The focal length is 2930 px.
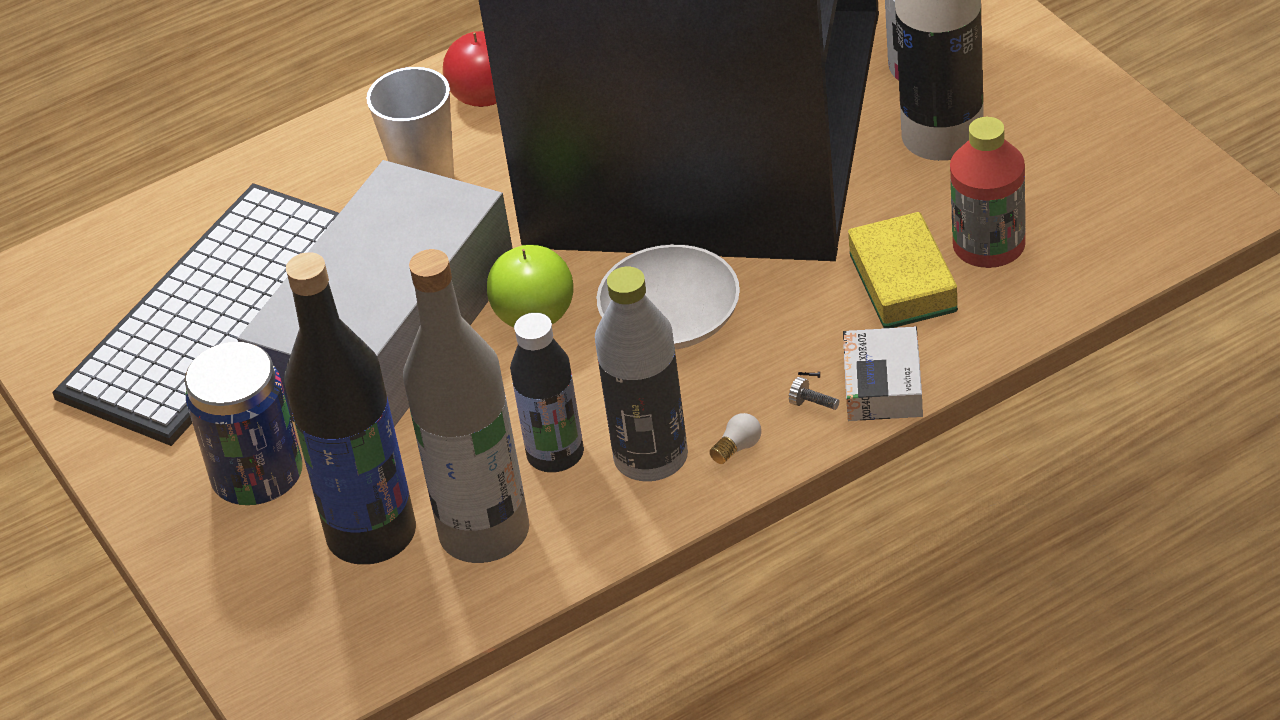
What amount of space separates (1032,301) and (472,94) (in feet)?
1.910

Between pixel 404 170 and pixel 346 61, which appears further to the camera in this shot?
pixel 346 61

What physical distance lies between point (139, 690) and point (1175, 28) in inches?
63.68

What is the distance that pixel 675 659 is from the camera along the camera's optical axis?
10.462 ft

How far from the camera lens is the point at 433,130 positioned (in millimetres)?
2647

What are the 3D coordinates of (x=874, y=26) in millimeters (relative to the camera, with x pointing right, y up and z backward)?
(225, 320, -2813)

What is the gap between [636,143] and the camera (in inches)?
99.98

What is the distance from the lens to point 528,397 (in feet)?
7.851

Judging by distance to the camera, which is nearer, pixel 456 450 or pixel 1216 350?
pixel 456 450

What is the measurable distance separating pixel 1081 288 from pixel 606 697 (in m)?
0.859

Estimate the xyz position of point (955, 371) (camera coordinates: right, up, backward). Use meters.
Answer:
(0.268, -0.010, -2.489)

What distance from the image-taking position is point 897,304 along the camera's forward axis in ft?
8.248

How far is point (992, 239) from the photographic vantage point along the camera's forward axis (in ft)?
8.369

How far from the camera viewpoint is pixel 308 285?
2210 millimetres

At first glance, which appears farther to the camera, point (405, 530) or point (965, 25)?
point (965, 25)

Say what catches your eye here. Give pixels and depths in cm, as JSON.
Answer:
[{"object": "jar", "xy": [242, 423], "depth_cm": 238.5}, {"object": "bolt", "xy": [805, 393], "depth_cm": 246.8}]

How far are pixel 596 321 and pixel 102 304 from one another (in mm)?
457

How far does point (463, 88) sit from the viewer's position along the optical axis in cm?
276.3
